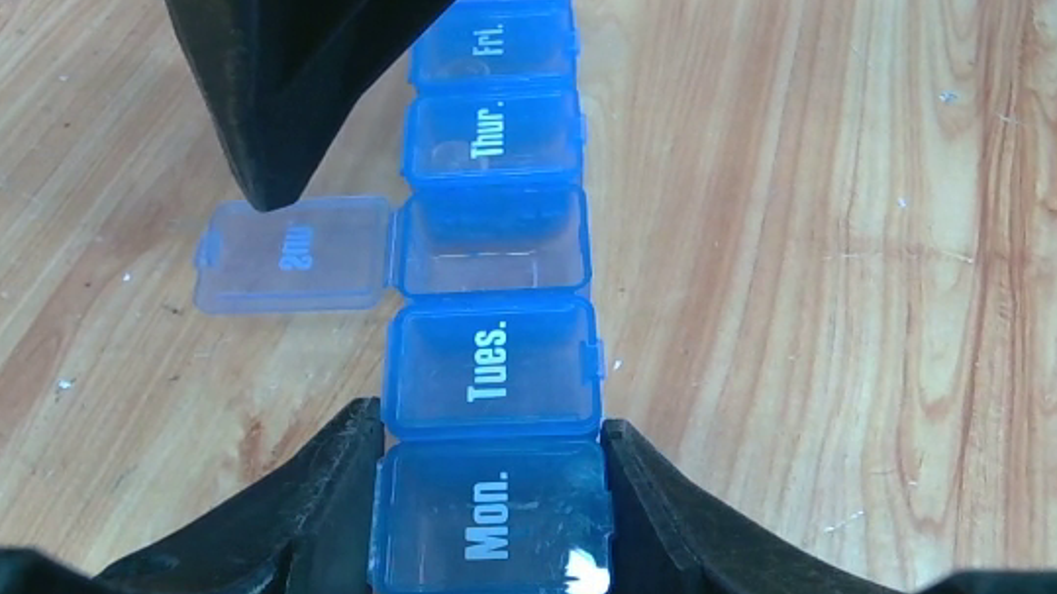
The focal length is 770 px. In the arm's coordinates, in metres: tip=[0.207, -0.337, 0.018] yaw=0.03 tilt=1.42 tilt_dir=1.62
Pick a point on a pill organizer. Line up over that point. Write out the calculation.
Pill organizer: at (495, 526)
Where the gripper would land: (506, 427)
Gap right in the picture: about 0.000 m
Gap up in the picture: about -0.024 m
Picture right, in the arm's axes = (cos(yaw), sin(yaw)) = (cos(0.03), sin(0.03)) = (1.000, 0.030)
Picture up, in the arm's axes = (-sin(yaw), cos(yaw)) = (-0.030, 1.000)
Move = gap right * picture right + gap up * picture up = 0.000 * (1.000, 0.030) + (-0.024) * (-0.030, 1.000) = (0.001, -0.024) m
New position = tip + move = (0.207, -0.337) + (0.001, -0.024) = (0.208, -0.361) m
Length of the move = sqrt(0.001^2 + (-0.024)^2) = 0.024 m
Lined up already (within 0.02 m)? 0.024 >= 0.02, so no
